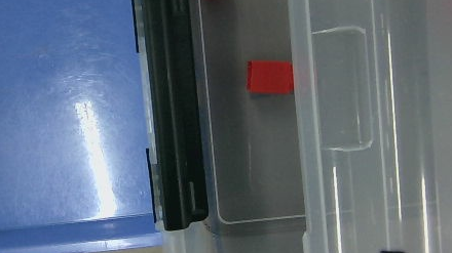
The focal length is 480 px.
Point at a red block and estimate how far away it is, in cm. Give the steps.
Pixel: (269, 77)
Endpoints: (270, 60), (270, 93)
Span in pixels = 93 - 60 = 33 px
Actual span ~ 3.2 cm
Depth = focal length * actual span / span in pixels = 480 * 3.2 / 33 = 46.5 cm
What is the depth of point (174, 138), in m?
0.320
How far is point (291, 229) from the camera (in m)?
0.502
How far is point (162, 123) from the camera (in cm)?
31.9
